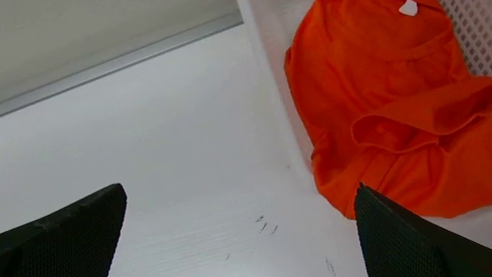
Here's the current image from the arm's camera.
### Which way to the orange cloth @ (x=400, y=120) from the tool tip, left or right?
right

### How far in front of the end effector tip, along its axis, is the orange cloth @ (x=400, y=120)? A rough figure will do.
around 15 cm

